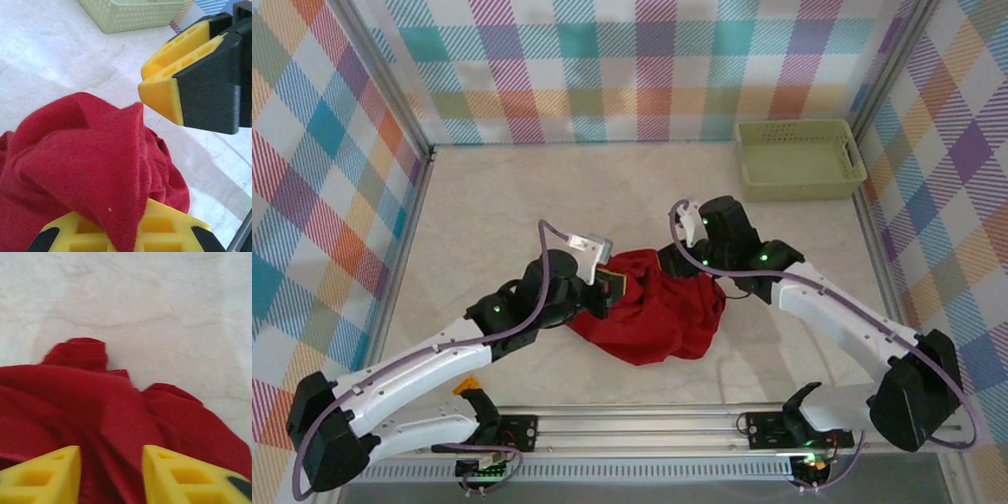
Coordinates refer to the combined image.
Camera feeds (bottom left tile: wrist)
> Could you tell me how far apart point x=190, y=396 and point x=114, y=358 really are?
I get 12.7 cm.
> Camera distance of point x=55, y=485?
It's 6.0 cm away.
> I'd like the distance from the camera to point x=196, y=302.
Around 33.2 cm.
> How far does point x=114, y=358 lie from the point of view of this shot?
Its depth is about 32.6 cm.
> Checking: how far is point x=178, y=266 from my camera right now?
Estimated at 36.5 cm.
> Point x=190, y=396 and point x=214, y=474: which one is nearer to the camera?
Point x=214, y=474, by the look of it.
